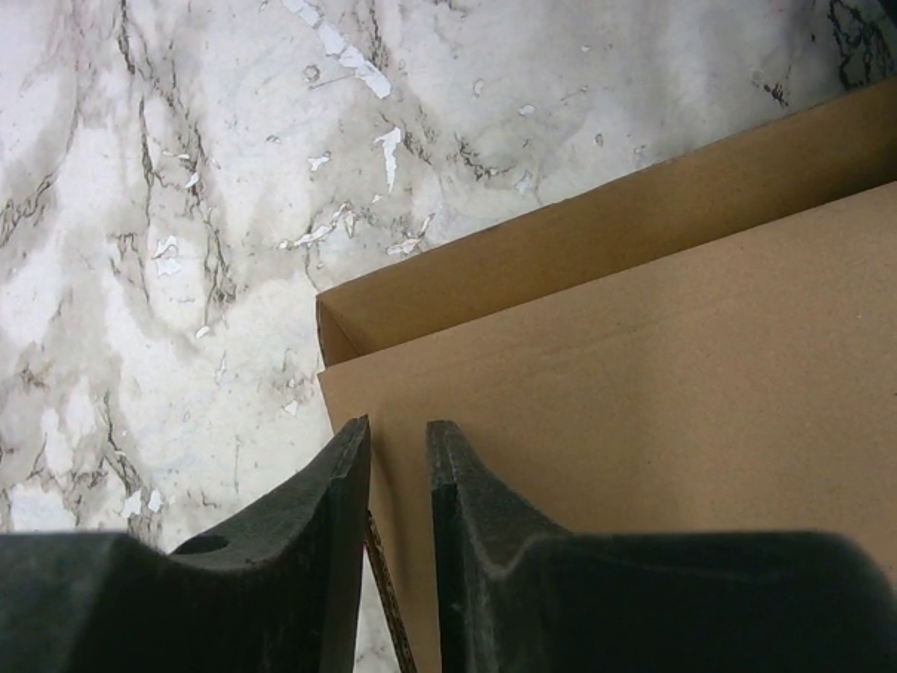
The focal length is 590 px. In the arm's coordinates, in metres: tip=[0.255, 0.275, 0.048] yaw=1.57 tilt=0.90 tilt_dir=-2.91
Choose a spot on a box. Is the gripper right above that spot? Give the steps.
Box: pixel (645, 386)
Spot straight below the gripper: (403, 428)
Offset right in the picture ≈ 0.060 m
Offset up in the picture ≈ 0.012 m
Picture right, in the arm's axes = (cos(yaw), sin(yaw)) = (cos(1.57), sin(1.57)) = (0.001, 1.000)
Picture up, in the arm's axes = (-sin(yaw), cos(yaw)) = (-1.000, 0.001)
Move = offset right · picture right + offset up · picture up = 0.060 · (0.001, 1.000) + 0.012 · (-1.000, 0.001) = (-0.012, 0.060) m
Goal = tip + move = (0.255, 0.275) + (-0.012, 0.060) = (0.243, 0.335) m
Length of the move = √((-0.012)² + 0.060²) = 0.061 m
Lined up (within 0.02 m)? 0.061 ≥ 0.02, so no
